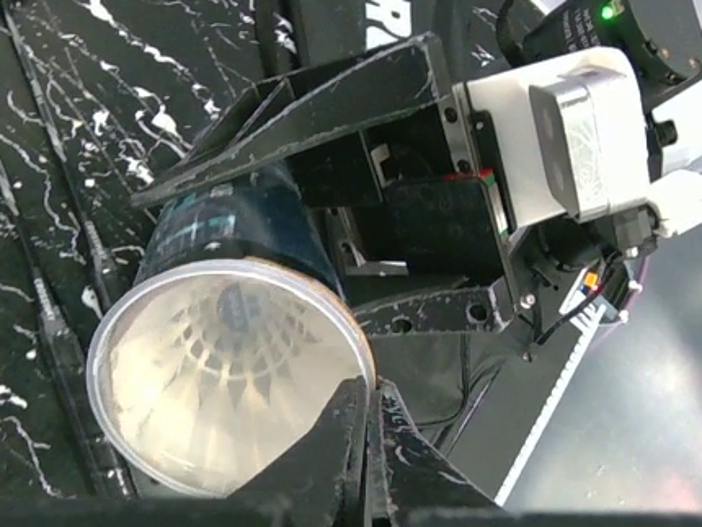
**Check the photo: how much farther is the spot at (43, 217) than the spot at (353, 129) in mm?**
Roughly 241 mm farther from the camera.

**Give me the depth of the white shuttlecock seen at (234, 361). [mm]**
Roughly 176 mm.

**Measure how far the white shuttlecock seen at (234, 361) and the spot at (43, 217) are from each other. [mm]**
approx 360 mm

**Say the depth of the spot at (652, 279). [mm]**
686 mm, roughly.

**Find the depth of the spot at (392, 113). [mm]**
Depth: 226 mm.

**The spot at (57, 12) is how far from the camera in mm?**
About 527 mm.

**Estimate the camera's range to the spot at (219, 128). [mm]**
I'd estimate 268 mm.

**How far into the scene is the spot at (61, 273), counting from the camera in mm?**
The depth is 467 mm.

